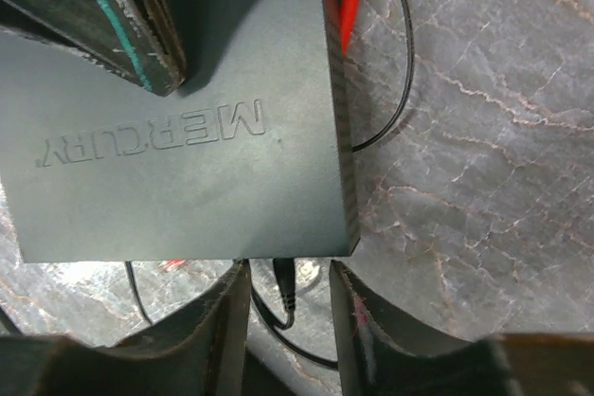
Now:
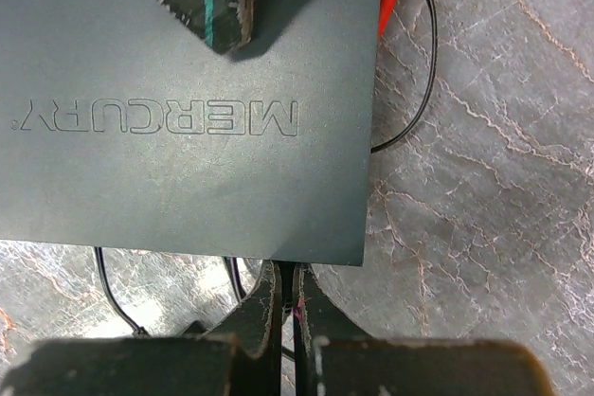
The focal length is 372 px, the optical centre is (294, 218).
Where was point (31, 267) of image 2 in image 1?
[86, 293]
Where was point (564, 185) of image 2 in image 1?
[589, 153]
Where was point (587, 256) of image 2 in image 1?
out of view
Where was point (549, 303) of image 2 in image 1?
[593, 288]
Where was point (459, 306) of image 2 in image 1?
[486, 299]
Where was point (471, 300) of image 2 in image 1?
[499, 292]
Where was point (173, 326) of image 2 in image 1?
hidden
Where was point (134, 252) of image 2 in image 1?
[163, 271]
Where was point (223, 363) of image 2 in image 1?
on the gripper
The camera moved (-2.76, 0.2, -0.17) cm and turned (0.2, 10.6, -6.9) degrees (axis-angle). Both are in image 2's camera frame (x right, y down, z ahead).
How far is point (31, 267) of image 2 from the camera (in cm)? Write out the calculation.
In image 1: (86, 293)
Lens distortion: small
Without the rotation = (86, 293) rotated by (-0.2, -10.6, 6.9) degrees = (-25, 271)
Shift in x = -25 - 31 = -56 px
Pixels from centre = -25 - 294 = -319 px
Depth = (focal length · move right - pixels from centre · move ahead) / shift = (372 · (-2.76) - (-319) · (-0.17)) / (-56) = (-1026.72 - 54.23) / (-56) = -1080.95 / (-56) = 19.3 cm
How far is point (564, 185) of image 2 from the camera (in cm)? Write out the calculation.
In image 1: (589, 153)
Lens distortion: small
Without the rotation = (589, 153) rotated by (-0.2, -10.6, 6.9) degrees = (495, 190)
Shift in x = 495 - 564 = -69 px
Pixels from centre = 495 - 294 = 201 px
Depth = (focal length · move right - pixels from centre · move ahead) / shift = (372 · (-2.76) - 201 · (-0.17)) / (-69) = (-1026.72 - (-34.17)) / (-69) = -992.55 / (-69) = 14.4 cm
